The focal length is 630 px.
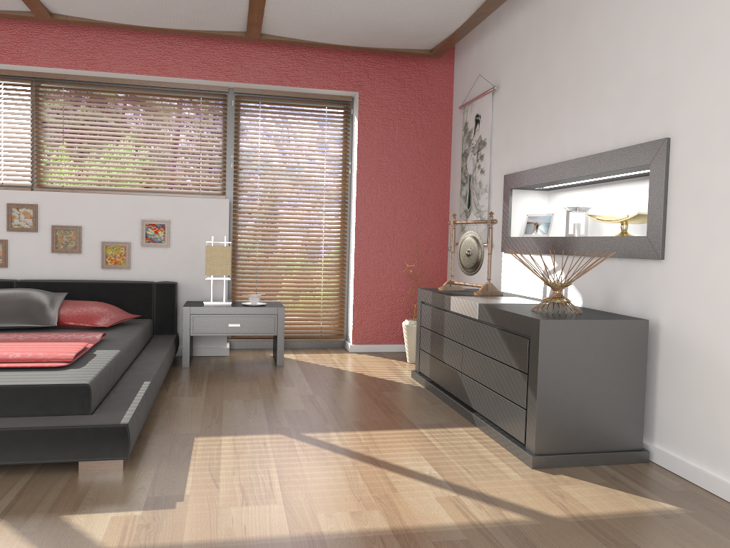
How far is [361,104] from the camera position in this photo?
16.7ft

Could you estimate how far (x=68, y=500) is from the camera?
7.01 ft

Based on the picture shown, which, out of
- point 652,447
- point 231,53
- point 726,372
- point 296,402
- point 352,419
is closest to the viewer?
point 726,372

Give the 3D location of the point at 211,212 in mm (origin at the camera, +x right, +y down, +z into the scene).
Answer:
(-1163, -467, 4788)

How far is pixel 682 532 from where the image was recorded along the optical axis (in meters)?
2.02

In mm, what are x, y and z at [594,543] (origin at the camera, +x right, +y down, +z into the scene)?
(700, 822, 1932)

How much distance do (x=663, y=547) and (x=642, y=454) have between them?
2.63 feet

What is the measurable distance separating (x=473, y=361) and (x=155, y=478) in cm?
163

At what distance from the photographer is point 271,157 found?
202 inches

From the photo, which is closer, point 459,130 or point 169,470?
point 169,470

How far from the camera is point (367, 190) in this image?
16.8ft

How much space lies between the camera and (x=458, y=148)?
509 cm

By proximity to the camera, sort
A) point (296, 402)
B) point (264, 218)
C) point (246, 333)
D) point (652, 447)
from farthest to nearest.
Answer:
point (264, 218)
point (246, 333)
point (296, 402)
point (652, 447)

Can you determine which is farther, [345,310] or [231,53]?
[345,310]

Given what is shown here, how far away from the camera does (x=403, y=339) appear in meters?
5.26

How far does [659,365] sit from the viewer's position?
2.68m

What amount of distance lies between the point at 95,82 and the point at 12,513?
3.72m

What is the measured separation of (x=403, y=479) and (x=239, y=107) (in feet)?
11.9

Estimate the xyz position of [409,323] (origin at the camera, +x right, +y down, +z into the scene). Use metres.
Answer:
(0.33, 0.37, 4.70)

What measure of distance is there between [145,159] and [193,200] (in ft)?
1.84

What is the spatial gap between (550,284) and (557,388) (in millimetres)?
499

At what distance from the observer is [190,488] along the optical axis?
2270 mm

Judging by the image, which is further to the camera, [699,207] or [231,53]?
[231,53]
